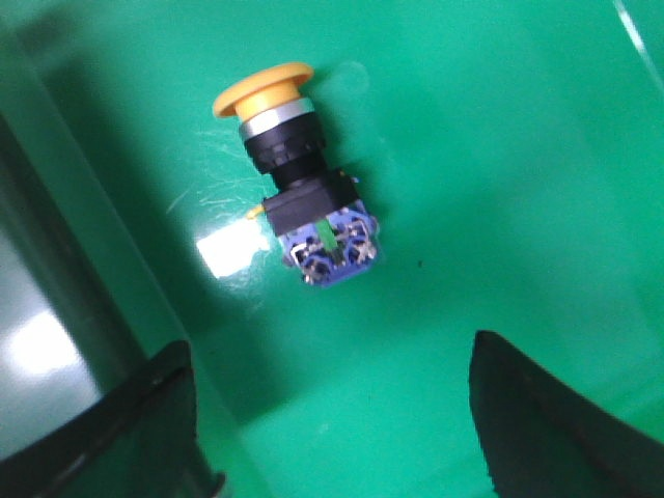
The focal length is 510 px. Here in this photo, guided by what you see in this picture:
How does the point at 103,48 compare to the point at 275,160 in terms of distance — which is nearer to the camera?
the point at 275,160

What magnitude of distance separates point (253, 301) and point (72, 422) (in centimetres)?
13.0

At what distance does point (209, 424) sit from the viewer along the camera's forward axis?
0.198 metres

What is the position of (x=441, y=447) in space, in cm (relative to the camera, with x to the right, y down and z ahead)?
(4.7, 8.7, 21.3)

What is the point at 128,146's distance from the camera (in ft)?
0.675

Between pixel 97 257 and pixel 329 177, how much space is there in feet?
0.262

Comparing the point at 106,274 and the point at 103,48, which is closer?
the point at 106,274

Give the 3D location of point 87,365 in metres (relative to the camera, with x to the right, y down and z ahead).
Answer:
(-0.066, 0.035, 0.141)

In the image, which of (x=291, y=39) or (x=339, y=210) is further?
(x=291, y=39)

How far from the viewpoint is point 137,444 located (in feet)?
0.276

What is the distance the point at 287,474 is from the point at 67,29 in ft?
0.655

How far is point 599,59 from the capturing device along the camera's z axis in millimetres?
207

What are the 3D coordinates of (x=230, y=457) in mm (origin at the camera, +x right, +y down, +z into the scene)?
(-39, 87, 203)

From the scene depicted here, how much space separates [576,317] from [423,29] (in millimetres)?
133

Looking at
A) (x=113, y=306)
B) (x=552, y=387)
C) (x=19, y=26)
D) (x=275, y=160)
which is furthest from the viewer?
(x=19, y=26)

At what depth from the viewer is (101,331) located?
0.481 feet

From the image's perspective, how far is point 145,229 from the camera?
20.6 centimetres

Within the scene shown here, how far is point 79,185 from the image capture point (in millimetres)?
180

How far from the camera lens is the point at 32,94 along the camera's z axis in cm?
18.4

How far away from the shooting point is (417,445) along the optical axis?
0.213 m

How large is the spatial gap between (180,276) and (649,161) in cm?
19.6

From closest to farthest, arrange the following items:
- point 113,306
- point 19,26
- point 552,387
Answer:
point 552,387, point 113,306, point 19,26

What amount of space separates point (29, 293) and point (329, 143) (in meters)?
0.118
